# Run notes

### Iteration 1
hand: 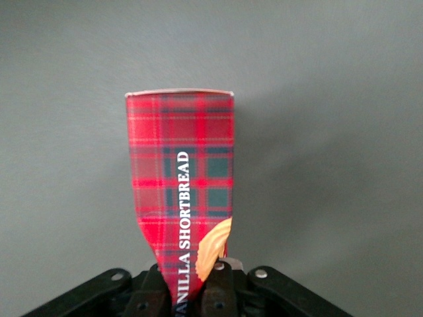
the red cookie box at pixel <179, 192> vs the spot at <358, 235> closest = The red cookie box at pixel <179, 192>
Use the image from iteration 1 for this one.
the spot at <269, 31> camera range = 24.0 centimetres
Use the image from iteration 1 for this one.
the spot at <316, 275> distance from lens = 29.2 centimetres

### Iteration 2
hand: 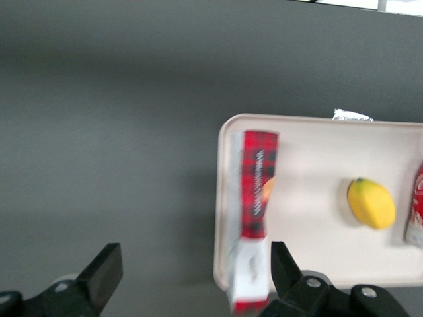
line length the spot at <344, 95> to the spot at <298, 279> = 36.9 centimetres
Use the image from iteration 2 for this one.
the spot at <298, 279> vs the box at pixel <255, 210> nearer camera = The spot at <298, 279>
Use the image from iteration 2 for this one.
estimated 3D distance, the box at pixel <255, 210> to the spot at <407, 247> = 33.0 centimetres
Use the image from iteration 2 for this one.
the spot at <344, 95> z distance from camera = 39.9 centimetres
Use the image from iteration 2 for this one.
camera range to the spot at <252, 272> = 28.7 centimetres
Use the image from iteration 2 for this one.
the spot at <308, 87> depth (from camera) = 39.1 centimetres
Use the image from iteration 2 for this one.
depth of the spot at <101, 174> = 36.2 centimetres
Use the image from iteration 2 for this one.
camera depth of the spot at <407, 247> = 42.8 centimetres
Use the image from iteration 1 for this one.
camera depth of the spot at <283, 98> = 25.2 centimetres
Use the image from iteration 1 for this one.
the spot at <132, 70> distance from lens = 24.8 centimetres
